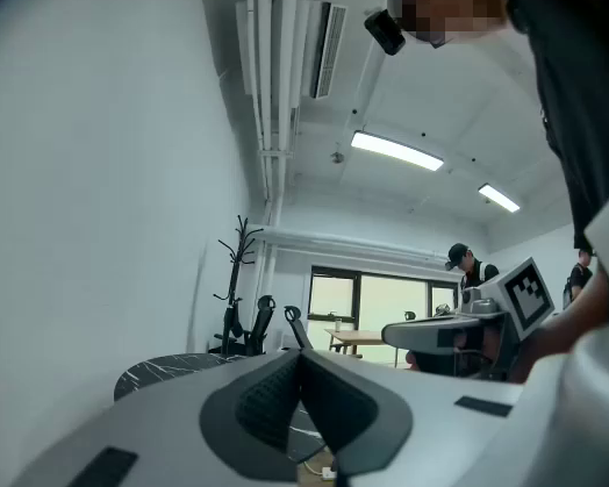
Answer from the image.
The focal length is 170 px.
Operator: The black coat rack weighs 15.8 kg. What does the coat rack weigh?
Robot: The coat rack weighs 15.8 kg.
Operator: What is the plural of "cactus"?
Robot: The plural of "cactus" is "cacti" or "cactuses".
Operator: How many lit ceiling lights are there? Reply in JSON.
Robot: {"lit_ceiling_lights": 2}
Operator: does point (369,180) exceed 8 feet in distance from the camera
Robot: yes
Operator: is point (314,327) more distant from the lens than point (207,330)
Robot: yes
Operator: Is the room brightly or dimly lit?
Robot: The room is brightly lit, with ceiling lights on and light coming through the windows.
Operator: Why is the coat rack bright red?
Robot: The coat rack isn't red; it's black.
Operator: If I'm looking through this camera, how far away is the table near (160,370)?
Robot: Its depth is about 1.5 feet.
